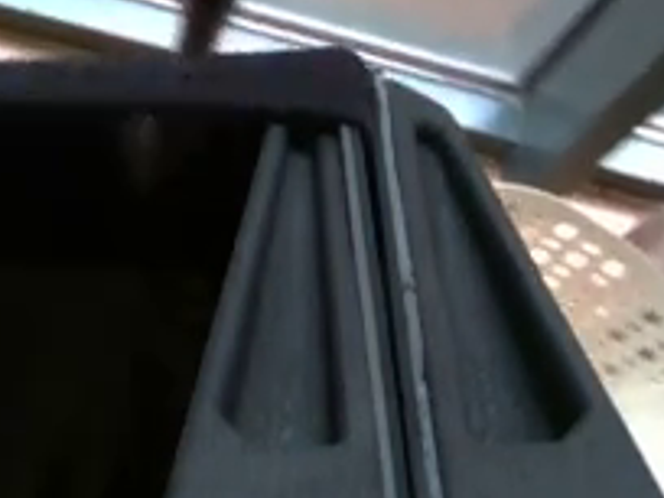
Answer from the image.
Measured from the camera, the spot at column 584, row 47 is 55.7 inches away.
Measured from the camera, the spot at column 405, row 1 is 58.6 inches away.
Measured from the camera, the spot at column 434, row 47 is 61.9 inches away.
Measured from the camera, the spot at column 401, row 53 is 61.8 inches away.
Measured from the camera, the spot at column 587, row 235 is 48.4 inches away.
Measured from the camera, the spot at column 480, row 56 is 62.4 inches away.
